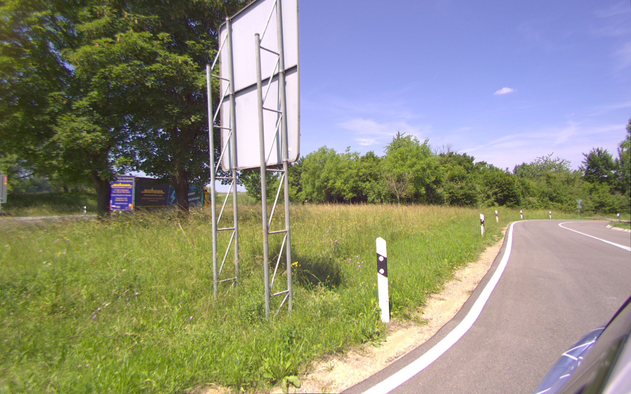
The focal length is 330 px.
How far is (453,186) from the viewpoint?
139 feet

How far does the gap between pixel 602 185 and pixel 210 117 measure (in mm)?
73609

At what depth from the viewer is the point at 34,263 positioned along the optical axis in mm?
5872

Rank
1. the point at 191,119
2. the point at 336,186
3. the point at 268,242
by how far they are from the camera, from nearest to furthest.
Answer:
the point at 268,242, the point at 191,119, the point at 336,186

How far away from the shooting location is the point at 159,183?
608 inches

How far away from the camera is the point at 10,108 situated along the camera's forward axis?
11812mm

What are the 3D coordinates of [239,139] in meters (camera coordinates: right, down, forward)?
(-1.20, -0.87, 5.48)

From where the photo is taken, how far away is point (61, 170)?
13.9 m

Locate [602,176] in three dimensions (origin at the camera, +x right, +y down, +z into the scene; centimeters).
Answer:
(5333, -298, 5973)

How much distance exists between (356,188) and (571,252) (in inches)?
1393

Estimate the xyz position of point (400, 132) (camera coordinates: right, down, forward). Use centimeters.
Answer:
(1234, -816, 4527)

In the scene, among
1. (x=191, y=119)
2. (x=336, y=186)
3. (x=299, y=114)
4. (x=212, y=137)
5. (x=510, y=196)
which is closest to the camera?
(x=299, y=114)

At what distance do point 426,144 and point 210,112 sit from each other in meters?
36.9

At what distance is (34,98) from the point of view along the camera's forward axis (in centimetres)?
1243

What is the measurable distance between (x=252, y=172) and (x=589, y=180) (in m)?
67.9

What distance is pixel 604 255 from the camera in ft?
29.8

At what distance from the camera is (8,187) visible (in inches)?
1398

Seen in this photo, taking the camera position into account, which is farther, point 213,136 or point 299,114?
point 213,136

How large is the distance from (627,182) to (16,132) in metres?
78.5

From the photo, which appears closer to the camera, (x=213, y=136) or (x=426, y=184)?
(x=213, y=136)

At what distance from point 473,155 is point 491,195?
36.2 ft

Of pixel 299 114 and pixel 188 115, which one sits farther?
pixel 188 115

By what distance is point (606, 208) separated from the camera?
54599 millimetres
